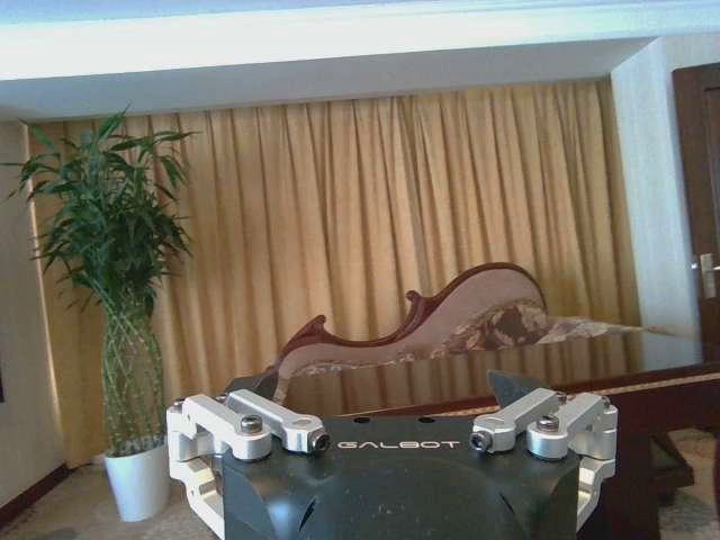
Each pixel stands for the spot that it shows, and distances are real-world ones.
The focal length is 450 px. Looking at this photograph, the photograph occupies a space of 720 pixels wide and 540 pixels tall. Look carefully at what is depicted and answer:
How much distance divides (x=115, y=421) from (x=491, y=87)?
3284 mm

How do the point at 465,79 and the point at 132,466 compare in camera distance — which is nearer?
the point at 132,466

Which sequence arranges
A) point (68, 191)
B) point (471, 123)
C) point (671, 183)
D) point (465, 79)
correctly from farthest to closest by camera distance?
point (471, 123)
point (465, 79)
point (671, 183)
point (68, 191)

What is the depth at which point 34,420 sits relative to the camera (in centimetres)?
272.3

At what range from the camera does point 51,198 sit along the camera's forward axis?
115.88 inches

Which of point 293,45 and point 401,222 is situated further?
point 401,222

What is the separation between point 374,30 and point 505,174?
4.858 feet

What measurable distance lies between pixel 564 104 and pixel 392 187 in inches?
58.78

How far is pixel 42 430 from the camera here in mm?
2780

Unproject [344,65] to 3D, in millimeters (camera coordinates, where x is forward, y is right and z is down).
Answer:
(2471, -95, -1178)

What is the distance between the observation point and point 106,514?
235.1 centimetres

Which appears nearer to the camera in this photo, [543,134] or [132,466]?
[132,466]

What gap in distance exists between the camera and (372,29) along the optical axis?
2359 mm

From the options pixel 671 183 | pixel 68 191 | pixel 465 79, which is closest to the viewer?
pixel 68 191

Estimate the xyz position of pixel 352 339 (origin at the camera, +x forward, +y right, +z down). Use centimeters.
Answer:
(315.2, -6.5, 44.9)

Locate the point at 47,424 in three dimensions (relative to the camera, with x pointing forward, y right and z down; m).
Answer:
(2.834, -2.026, 0.960)

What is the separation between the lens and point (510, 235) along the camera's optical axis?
3288 mm

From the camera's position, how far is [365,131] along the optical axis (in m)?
3.188

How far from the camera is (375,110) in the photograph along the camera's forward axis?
319.6 centimetres

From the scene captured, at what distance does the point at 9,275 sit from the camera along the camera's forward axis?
2643 mm

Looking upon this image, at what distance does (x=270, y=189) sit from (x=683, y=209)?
8.358 feet

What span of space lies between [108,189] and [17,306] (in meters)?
1.013

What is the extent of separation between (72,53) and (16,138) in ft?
3.266
